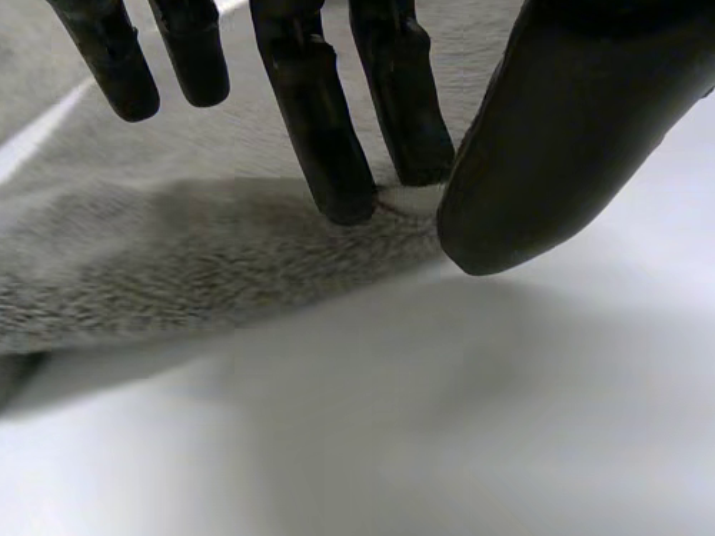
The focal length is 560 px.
Operator: Distance, the surface at x=53, y=79 to the surface at x=53, y=36? Report lengths in inches.
Robot: ~1.9 in
Operator: Guess how far the surface at x=47, y=10 is from the lens. Report lengths in inches.
Robot: ~24.9 in
Operator: Find the depth of the surface at x=20, y=93. Report lengths in inches.
Robot: ~23.9 in
Operator: Judging from the image, how far is the surface at x=46, y=10 from the surface at x=20, y=93? Report lengths in inches.
Robot: ~4.1 in
